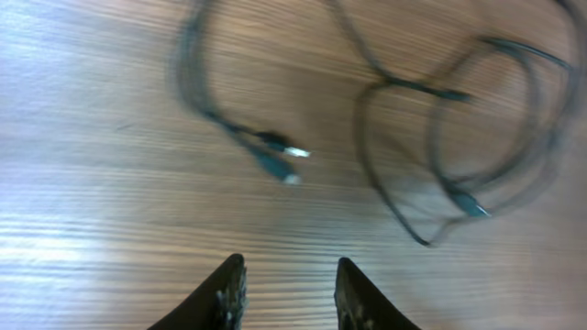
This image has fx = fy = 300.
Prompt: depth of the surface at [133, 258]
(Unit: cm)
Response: 19.9

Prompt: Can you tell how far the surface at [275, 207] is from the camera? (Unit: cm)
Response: 21.9

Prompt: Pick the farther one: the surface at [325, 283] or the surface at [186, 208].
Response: surface at [325, 283]

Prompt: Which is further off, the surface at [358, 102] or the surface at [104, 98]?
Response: surface at [358, 102]

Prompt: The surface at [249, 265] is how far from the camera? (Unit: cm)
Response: 22.7

